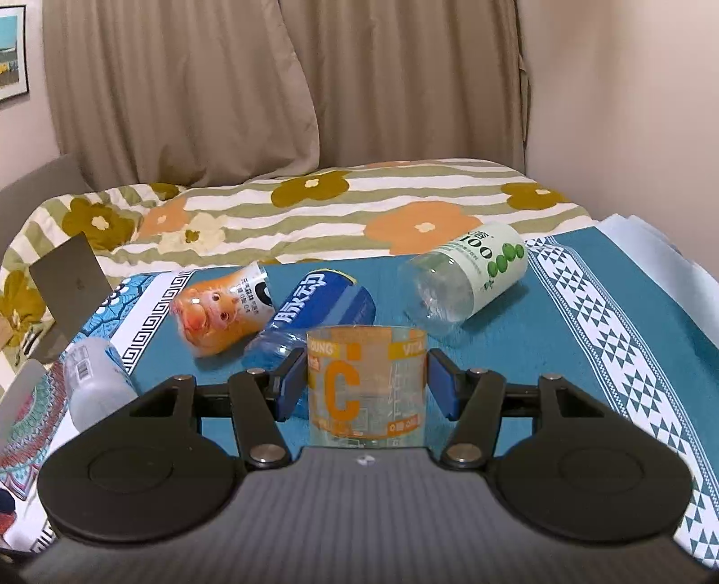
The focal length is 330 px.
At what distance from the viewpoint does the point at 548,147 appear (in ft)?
3.558

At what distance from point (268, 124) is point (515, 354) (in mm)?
1274

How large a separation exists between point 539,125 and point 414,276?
1221 millimetres

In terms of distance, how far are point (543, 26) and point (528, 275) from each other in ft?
3.845

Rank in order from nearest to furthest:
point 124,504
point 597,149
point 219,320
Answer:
1. point 124,504
2. point 219,320
3. point 597,149

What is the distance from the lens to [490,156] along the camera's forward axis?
136.2cm

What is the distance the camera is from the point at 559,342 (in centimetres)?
23.3

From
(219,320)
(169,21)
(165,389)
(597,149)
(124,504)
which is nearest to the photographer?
(124,504)

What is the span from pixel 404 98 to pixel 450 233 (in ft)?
2.575

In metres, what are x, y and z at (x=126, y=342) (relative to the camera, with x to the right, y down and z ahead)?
(-0.246, 0.069, 0.278)

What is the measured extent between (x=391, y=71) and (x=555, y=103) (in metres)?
0.649

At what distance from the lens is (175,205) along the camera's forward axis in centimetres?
111.4

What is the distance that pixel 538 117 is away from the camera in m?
1.095

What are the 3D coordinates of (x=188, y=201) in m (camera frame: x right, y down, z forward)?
(-0.650, -0.273, 1.098)

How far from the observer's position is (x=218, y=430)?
0.186 metres

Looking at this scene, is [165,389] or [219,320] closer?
[165,389]

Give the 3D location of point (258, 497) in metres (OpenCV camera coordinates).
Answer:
(-0.017, 0.036, 0.044)

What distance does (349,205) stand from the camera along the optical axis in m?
0.933

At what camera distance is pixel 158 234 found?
974 mm

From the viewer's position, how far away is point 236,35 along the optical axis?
0.968 metres

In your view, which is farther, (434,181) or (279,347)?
(434,181)

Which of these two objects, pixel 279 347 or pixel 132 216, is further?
pixel 132 216

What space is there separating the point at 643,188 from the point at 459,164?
2.268 feet
